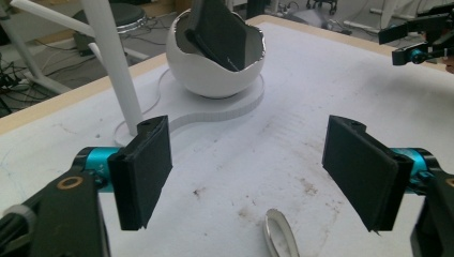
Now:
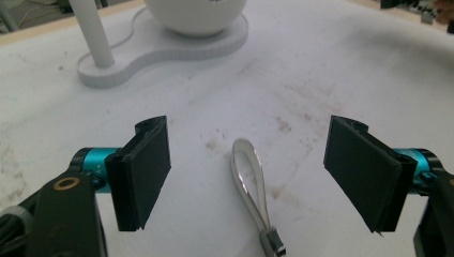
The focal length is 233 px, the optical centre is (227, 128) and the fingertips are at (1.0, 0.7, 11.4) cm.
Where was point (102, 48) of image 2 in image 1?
[134, 113]
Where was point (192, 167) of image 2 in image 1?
[227, 238]
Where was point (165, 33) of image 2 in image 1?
[189, 96]
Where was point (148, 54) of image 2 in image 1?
[175, 118]
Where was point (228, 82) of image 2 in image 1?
[252, 143]
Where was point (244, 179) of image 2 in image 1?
[278, 248]
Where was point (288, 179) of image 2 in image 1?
[320, 247]
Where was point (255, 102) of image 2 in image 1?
[279, 163]
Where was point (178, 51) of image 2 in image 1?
[202, 114]
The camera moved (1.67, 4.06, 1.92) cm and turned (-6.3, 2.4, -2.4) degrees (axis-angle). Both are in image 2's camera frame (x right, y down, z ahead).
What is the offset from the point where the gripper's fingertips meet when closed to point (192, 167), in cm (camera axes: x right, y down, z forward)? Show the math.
Same point in image 1: (227, 238)
Lens distortion: small
Corrected for the turn = (227, 238) rotated by (6.3, -2.4, 2.4) degrees = (214, 208)
Parallax in y = 208 - 167 = 41 px
Pixels from centre = 208 - 128 = 80 px
Depth = (focal length * move down - pixels from centre * move ahead) / parallax = (233 * 4.06 - 80 * 1.92) / 41 = (945.98 - 153.6) / 41 = 792.38 / 41 = 19.3 cm
Right of the camera = (x - centre x) * depth / focal length = (192 - 227) * 19.3 / 233 = -2.9 cm
Down from the camera = (y - centre y) * depth / focal length = (167 - 128) * 19.3 / 233 = 3.2 cm
From the fingertips = (right, down, depth) - fingertips = (-2.9, 3.2, 19.3) - (1.0, 0.7, 11.4) = (-3.9, 2.5, 7.9) cm
Is that point where the fingertips would close? no
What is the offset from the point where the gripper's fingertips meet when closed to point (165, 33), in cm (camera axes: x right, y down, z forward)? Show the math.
Same point in image 1: (189, 96)
Lens distortion: small
Corrected for the turn = (189, 96) rotated by (6.3, -2.4, 2.4) degrees = (180, 67)
Parallax in y = 67 - 33 = 34 px
Pixels from centre = 67 - 128 = -61 px
Depth = (focal length * move down - pixels from centre * move ahead) / parallax = (233 * 4.06 - (-61) * 1.92) / 34 = (945.98 - (-117.12)) / 34 = 1063.1 / 34 = 31.3 cm
Right of the camera = (x - centre x) * depth / focal length = (165 - 227) * 31.3 / 233 = -8.3 cm
Down from the camera = (y - centre y) * depth / focal length = (33 - 128) * 31.3 / 233 = -12.8 cm
From the fingertips = (right, down, depth) - fingertips = (-8.3, -12.8, 31.3) - (1.0, 0.7, 11.4) = (-9.3, -13.5, 19.9) cm
Is that point where the fingertips would close? no
